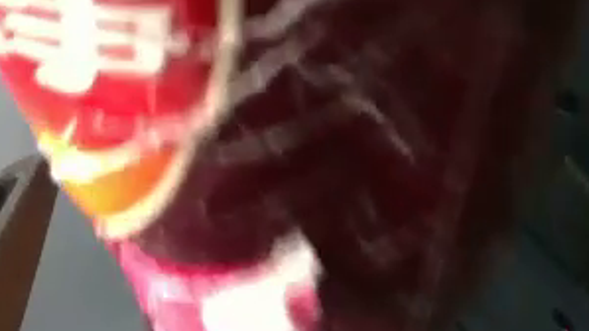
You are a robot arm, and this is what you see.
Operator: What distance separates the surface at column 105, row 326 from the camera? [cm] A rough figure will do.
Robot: The depth is 19 centimetres.
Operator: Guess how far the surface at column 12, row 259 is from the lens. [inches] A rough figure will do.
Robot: I'd estimate 4 inches.
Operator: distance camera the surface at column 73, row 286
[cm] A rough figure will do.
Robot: Approximately 20 centimetres.
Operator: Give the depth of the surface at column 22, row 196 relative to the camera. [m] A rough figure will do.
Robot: Roughly 0.10 metres from the viewpoint.
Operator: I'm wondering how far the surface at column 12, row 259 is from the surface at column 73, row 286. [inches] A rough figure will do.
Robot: approx 4 inches
